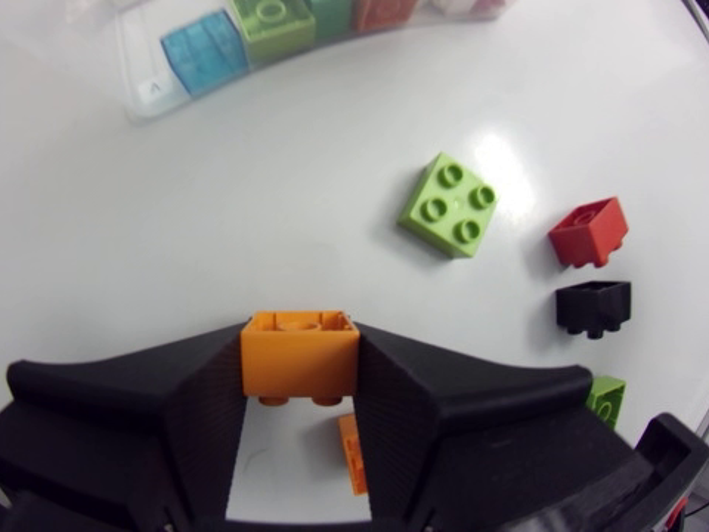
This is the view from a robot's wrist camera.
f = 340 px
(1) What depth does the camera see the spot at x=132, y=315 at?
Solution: approx. 126 mm
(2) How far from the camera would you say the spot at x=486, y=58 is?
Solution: approx. 152 mm
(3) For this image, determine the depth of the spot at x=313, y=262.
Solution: approx. 137 mm
